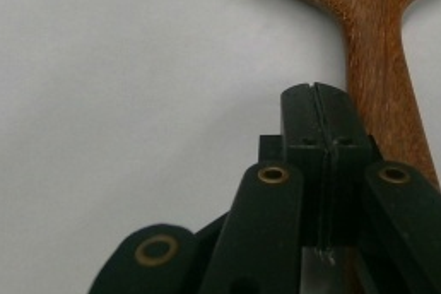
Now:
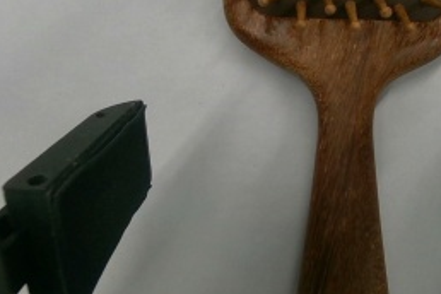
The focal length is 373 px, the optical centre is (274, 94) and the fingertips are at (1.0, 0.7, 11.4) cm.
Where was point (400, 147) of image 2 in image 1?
[429, 71]
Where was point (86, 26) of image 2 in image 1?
out of view
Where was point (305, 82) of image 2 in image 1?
[325, 6]
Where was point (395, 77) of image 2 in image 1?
out of view
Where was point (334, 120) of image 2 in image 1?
[363, 35]
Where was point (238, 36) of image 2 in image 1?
out of view
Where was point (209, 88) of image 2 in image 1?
[221, 30]
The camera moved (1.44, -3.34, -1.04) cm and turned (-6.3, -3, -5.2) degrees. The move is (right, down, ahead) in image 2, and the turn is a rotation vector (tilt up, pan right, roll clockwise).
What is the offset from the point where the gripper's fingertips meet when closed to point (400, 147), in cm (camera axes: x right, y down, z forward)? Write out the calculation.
In image 1: (429, 71)
Lens distortion: small
Corrected for the turn = (429, 71) rotated by (6.3, 3, 5.2) degrees = (458, 44)
Parallax in y = 44 - 147 = -103 px
Pixels from centre = 44 - 94 = -50 px
Depth = (focal length × move down - pixels from centre × move ahead) / parallax = (373 × (-3.34) - (-50) × (-1.04)) / (-103) = (-1245.82 - 52) / (-103) = -1297.82 / (-103) = 12.6 cm
Right of the camera = (x - centre x) × depth / focal length = (400 - 274) × 12.6 / 373 = 4.3 cm
Down from the camera = (y - centre y) × depth / focal length = (147 - 94) × 12.6 / 373 = 1.8 cm
From the fingertips = (right, down, depth) - fingertips = (4.3, 1.8, 12.6) - (1.0, 0.7, 11.4) = (3.3, 1.1, 1.2) cm
Between the fingers? maybe
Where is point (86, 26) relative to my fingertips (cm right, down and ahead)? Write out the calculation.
In image 1: out of view, so can't triangulate
Depth by eye ≈ 13.5 cm
Right of the camera = (x - centre x) × depth / focal length = (86 - 274) × 13.5 / 373 = -6.8 cm
Down from the camera = (y - centre y) × depth / focal length = (26 - 94) × 13.5 / 373 = -2.5 cm
From the fingertips = (right, down, depth) - fingertips = (-6.8, -2.5, 13.5) - (1.0, 0.7, 11.4) = (-7.8, -3.2, 2.1) cm
Between the fingers? no
